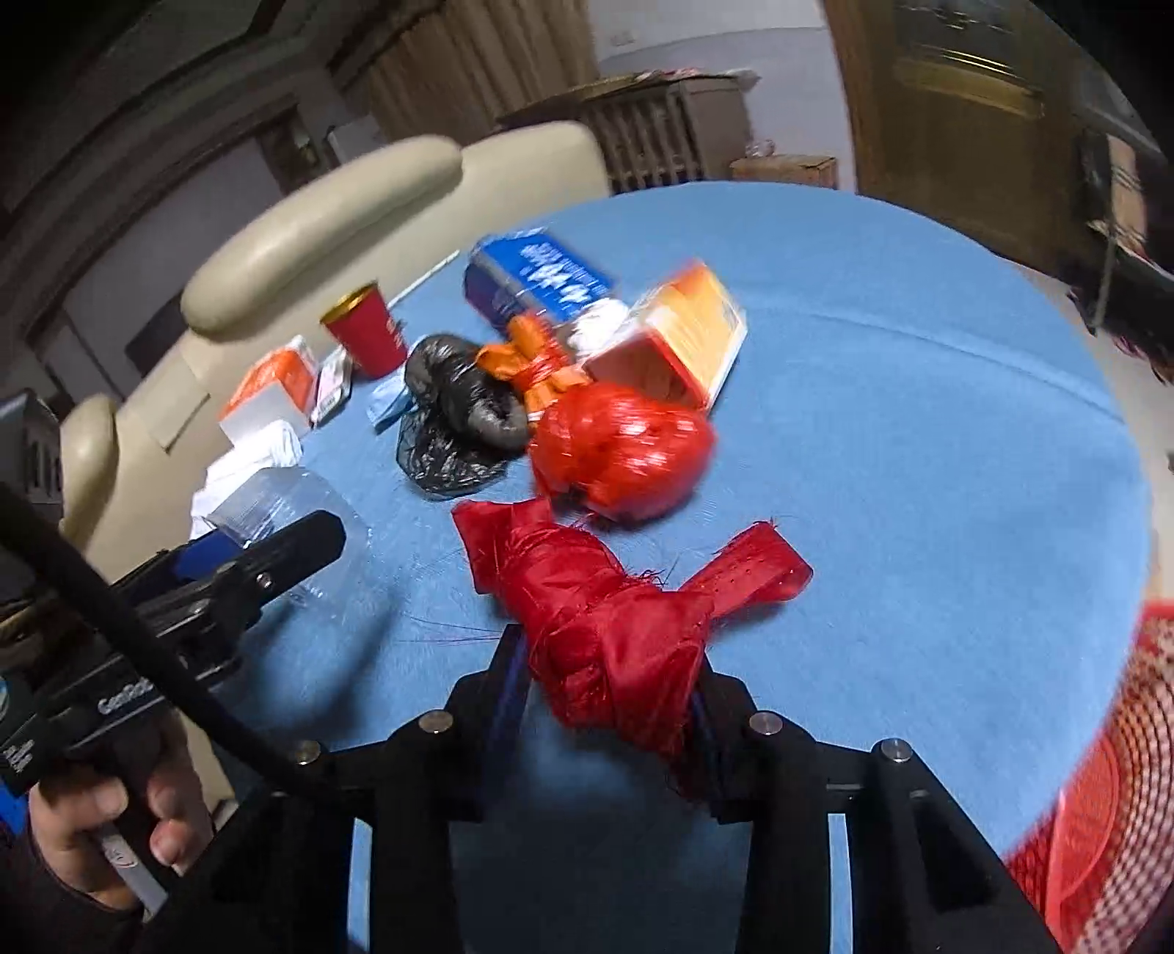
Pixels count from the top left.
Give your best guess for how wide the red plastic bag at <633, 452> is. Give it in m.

About 0.067 m, judging by the image.

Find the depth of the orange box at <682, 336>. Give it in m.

0.189 m.

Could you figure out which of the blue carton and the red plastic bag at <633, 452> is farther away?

The blue carton is deeper.

